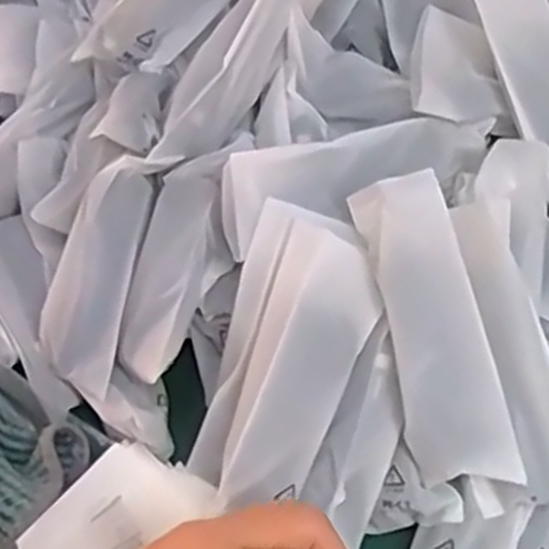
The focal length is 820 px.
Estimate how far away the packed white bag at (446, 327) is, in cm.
39.8
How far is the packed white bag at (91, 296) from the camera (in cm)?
42.8
